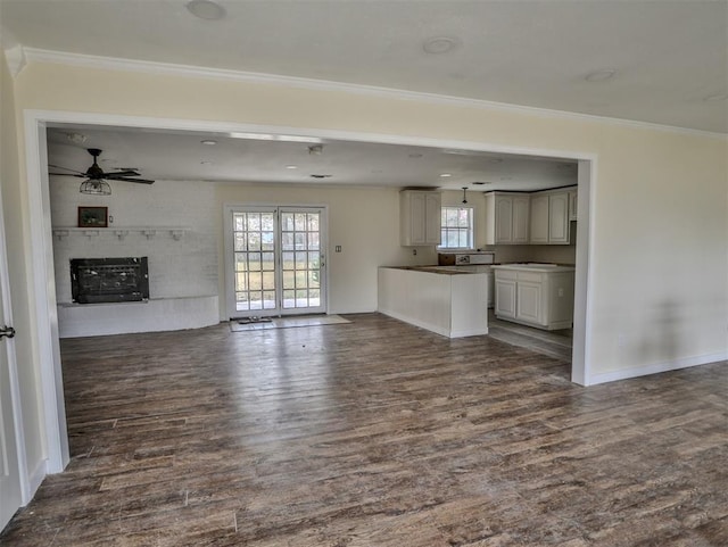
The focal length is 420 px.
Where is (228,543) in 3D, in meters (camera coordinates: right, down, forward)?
(-0.61, 1.22, 1.88)

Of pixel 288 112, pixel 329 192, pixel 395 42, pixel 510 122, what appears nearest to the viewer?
pixel 395 42

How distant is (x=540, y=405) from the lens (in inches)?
134

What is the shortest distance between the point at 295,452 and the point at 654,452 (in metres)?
2.30

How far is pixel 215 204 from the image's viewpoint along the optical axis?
277 inches

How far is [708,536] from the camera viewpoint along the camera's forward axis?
6.22 ft

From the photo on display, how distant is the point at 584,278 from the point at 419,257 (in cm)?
452

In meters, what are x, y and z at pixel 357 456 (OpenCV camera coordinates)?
(-0.04, 1.15, 2.62)

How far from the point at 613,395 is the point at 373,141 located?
298cm

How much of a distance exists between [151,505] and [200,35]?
2477 millimetres

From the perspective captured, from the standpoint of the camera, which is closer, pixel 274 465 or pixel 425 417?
pixel 274 465

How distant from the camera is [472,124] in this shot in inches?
129

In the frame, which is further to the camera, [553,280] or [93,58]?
[553,280]

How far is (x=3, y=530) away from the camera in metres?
1.95

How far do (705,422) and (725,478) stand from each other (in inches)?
34.4

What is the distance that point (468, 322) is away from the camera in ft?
19.3

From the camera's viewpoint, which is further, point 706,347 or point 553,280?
point 553,280

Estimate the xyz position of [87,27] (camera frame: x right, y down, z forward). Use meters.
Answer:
(-1.41, -1.25, 2.12)

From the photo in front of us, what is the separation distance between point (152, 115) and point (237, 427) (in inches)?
86.2

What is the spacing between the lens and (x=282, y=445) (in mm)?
2785

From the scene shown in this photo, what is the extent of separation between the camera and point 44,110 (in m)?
2.37

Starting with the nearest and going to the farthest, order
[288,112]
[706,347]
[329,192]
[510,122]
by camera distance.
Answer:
1. [288,112]
2. [510,122]
3. [706,347]
4. [329,192]

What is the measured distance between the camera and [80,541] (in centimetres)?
189
